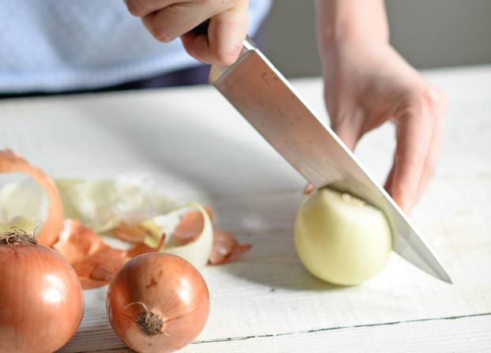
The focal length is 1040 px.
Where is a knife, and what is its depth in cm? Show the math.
Pixel: (312, 145)
Endpoints: (232, 65), (450, 280)
Size in pixels = √((450 - 232)² + (280 - 65)²) = 306 px
True size ≈ 19.5 cm
Depth = focal length × true size / size in pixels = 1040 × 19.5 / 306 = 66.3 cm
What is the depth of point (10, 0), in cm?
78.7
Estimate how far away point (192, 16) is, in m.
0.584
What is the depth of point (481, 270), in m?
0.688
